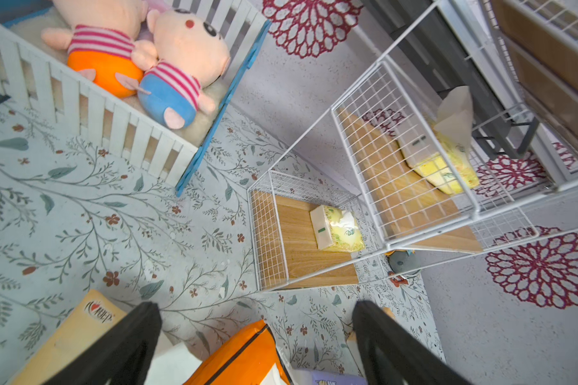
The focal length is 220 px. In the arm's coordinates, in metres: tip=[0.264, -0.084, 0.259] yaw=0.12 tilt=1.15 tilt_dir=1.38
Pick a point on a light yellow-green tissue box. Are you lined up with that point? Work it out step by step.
Light yellow-green tissue box: at (336, 225)
Where the gripper would land, going straight down: (147, 333)
Offset right in the picture ≈ 0.332 m
Offset up in the picture ≈ 0.200 m
Picture right, in the arm's axes = (cos(yaw), sin(yaw)) = (cos(0.12), sin(0.12)) = (0.993, 0.120)
Picture up, in the arm's axes = (-sin(yaw), cos(yaw)) = (-0.120, 0.993)
Move = offset right * picture right + offset up * picture up = 0.332 * (0.993, 0.120) + 0.200 * (-0.120, 0.993) = (0.306, 0.238) m
Goal = tip + move = (0.264, -0.084) + (0.306, 0.238) = (0.570, 0.154) m
Length of the move = sqrt(0.306^2 + 0.238^2) = 0.388 m
Lined up (within 0.02 m)? 0.388 >= 0.02, so no
